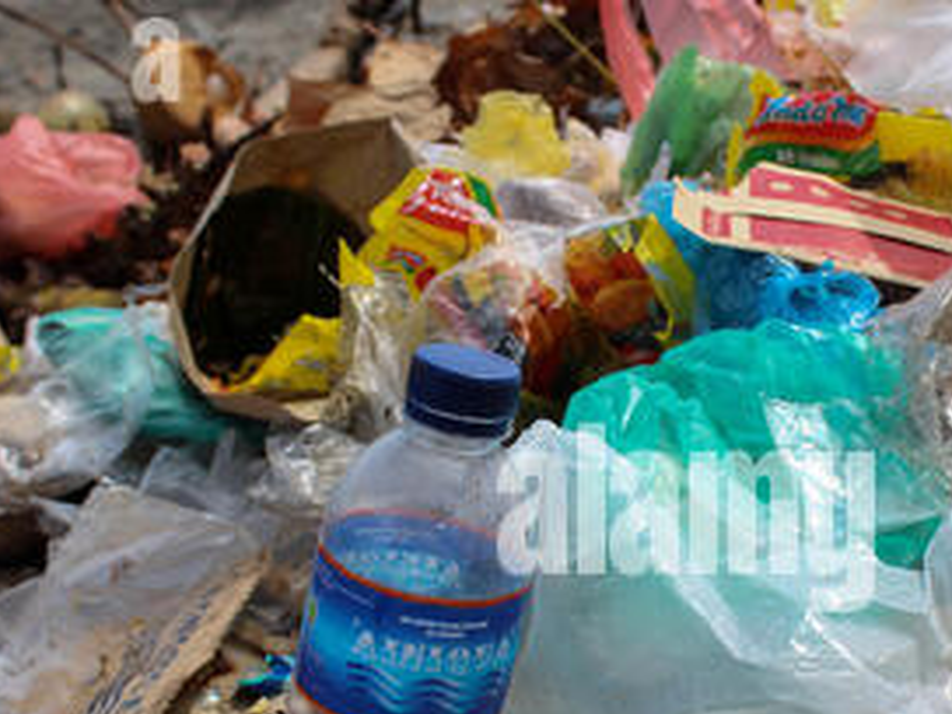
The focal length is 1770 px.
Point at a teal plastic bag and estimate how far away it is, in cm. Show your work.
Pixel: (782, 418)
Endpoints: (582, 390), (946, 477)
Span in the image = sqrt((946 - 582)^2 + (477 - 390)^2) = 374 px
True span: about 12.4 cm
Depth = focal length * true span / span in the image = 1770 * 12.4 / 374 = 58.7 cm
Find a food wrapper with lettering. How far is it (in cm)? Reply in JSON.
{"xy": [862, 148], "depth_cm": 70.8}
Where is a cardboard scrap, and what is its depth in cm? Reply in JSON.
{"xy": [838, 225], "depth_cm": 66.8}
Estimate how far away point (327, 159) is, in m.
0.77
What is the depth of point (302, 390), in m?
0.71
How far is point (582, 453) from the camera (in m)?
0.54
